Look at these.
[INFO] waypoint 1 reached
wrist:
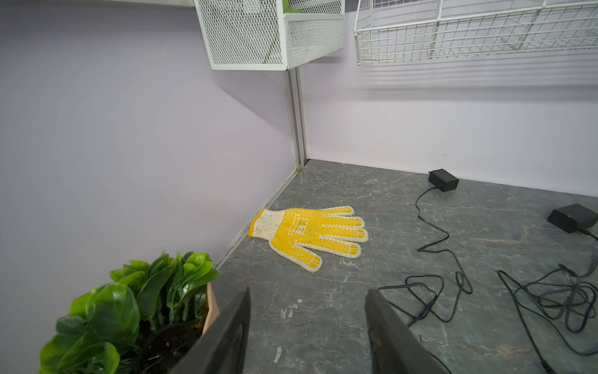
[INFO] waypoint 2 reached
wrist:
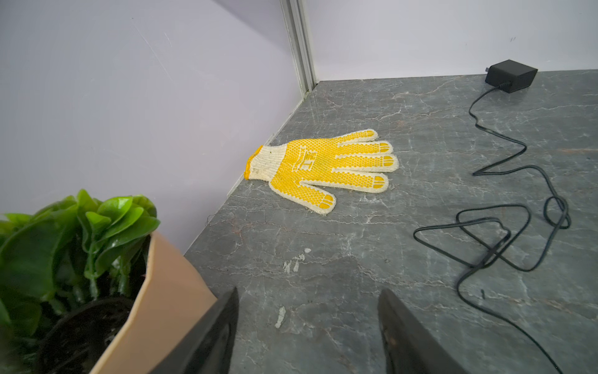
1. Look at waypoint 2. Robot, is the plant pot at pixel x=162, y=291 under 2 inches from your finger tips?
No
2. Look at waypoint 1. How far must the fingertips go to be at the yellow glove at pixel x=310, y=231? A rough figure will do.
13 inches
